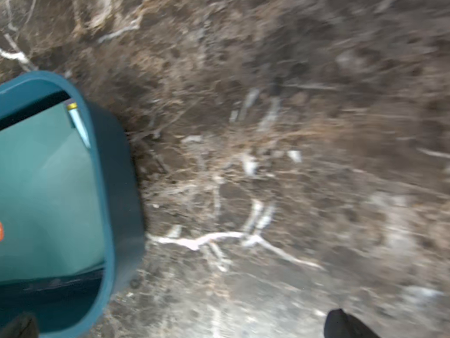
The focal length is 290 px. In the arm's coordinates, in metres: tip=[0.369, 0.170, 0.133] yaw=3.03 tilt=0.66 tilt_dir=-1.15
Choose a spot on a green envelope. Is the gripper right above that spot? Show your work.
Green envelope: pixel (3, 206)
Going straight down, the gripper lands at: (245, 251)
Gap right in the image: about -0.166 m
Gap up in the image: about 0.028 m
Image right, in the arm's axes = (cos(yaw), sin(yaw)) = (cos(3.03), sin(3.03)) = (-0.994, 0.111)
Image up, in the arm's axes = (-sin(yaw), cos(yaw)) = (-0.111, -0.994)
Move = gap right * image right + gap up * image up = -0.166 * (-0.994, 0.111) + 0.028 * (-0.111, -0.994) = (0.162, -0.046) m
New position = tip + move = (0.369, 0.170) + (0.162, -0.046) = (0.531, 0.124) m
Distance to move = sqrt(0.162^2 + (-0.046)^2) = 0.168 m
Lined up (within 0.02 m)? 0.168 >= 0.02, so no
